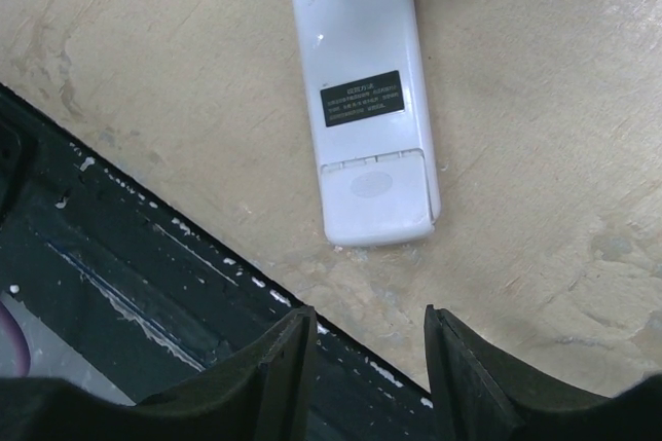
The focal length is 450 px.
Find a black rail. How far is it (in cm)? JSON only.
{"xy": [138, 280], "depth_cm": 25.8}
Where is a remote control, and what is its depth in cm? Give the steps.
Position in the image: (366, 105)
Opposite edges: (309, 117), (427, 101)
Size in pixels = sqrt((427 - 309)^2 + (117 - 101)^2) = 119 px
True size ≈ 5.4 cm
Depth = focal length * true size / size in pixels = 450 * 5.4 / 119 = 20.4 cm
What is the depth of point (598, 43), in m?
0.18
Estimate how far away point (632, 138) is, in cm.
18.1
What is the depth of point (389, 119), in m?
0.19
